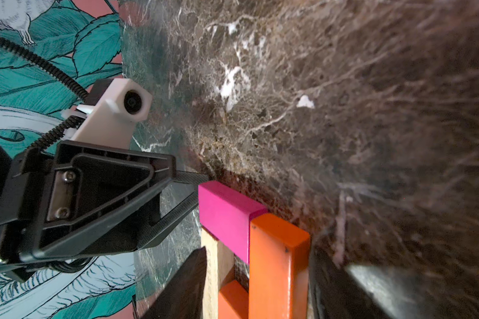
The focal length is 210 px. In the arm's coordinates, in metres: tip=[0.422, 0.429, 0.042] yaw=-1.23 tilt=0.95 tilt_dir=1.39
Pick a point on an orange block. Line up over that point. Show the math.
Orange block: at (277, 257)
Going straight down, the gripper lands at: (268, 252)
Offset right in the picture ~ 0.005 m
Offset up in the picture ~ 0.000 m
Picture right, in the arm's axes = (cos(yaw), sin(yaw)) = (cos(-1.23), sin(-1.23)) = (0.334, -0.942)
Picture up, in the arm's axes = (-sin(yaw), cos(yaw)) = (0.942, 0.334)
Move = offset right * picture right + offset up * picture up = 0.005 * (0.334, -0.942) + 0.000 * (0.942, 0.334) = (0.002, -0.005) m
New position = tip + move = (0.422, 0.429) + (0.002, -0.005) = (0.424, 0.424) m
Distance to move = sqrt(0.002**2 + (-0.005)**2) = 0.005 m
Lined up to begin with (within 0.02 m)? 0.005 < 0.02, so yes
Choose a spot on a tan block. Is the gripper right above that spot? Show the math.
Tan block: at (215, 263)
Going straight down, the gripper lands at: (268, 252)
Offset right in the picture ~ -0.053 m
Offset up in the picture ~ -0.031 m
Picture right, in the arm's axes = (cos(yaw), sin(yaw)) = (cos(-1.23), sin(-1.23)) = (0.334, -0.942)
Picture up, in the arm's axes = (-sin(yaw), cos(yaw)) = (0.942, 0.334)
Move = offset right * picture right + offset up * picture up = -0.053 * (0.334, -0.942) + (-0.031) * (0.942, 0.334) = (-0.047, 0.040) m
New position = tip + move = (0.422, 0.429) + (-0.047, 0.040) = (0.375, 0.469) m
Distance to move = sqrt((-0.047)**2 + 0.040**2) = 0.062 m
Lined up (within 0.02 m)? 0.062 >= 0.02, so no
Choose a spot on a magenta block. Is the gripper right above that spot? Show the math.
Magenta block: at (228, 215)
Going straight down, the gripper lands at: (268, 252)
Offset right in the picture ~ -0.034 m
Offset up in the picture ~ 0.007 m
Picture right, in the arm's axes = (cos(yaw), sin(yaw)) = (cos(-1.23), sin(-1.23)) = (0.334, -0.942)
Picture up, in the arm's axes = (-sin(yaw), cos(yaw)) = (0.942, 0.334)
Move = offset right * picture right + offset up * picture up = -0.034 * (0.334, -0.942) + 0.007 * (0.942, 0.334) = (-0.005, 0.034) m
New position = tip + move = (0.422, 0.429) + (-0.005, 0.034) = (0.417, 0.463) m
Distance to move = sqrt((-0.005)**2 + 0.034**2) = 0.034 m
Lined up (within 0.02 m)? 0.034 >= 0.02, so no
